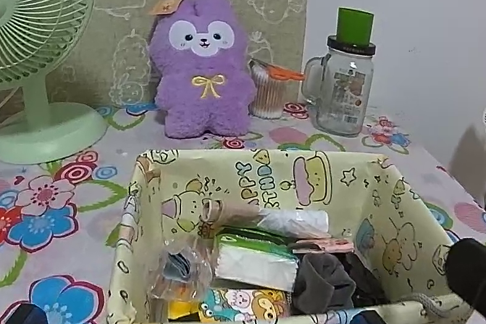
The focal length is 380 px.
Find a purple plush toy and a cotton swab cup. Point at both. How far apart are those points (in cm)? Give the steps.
Purple plush toy: at (201, 66), depth ≈ 48.0 cm
Cotton swab cup: at (268, 88), depth ≈ 54.5 cm
Offset in the image plane ≈ 10.3 cm
Depth offset = 54.5 − 48.0 = 6.5 cm
Distance = √(offset in the image plane² + depth offset²) = √(10.3² + 6.5²) = 12.2 cm
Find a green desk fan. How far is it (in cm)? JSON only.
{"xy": [6, 29], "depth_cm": 32.6}
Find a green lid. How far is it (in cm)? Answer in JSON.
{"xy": [355, 26], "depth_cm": 44.8}
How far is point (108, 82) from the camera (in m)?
0.60
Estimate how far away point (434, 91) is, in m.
0.66
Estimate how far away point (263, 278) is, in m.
0.23
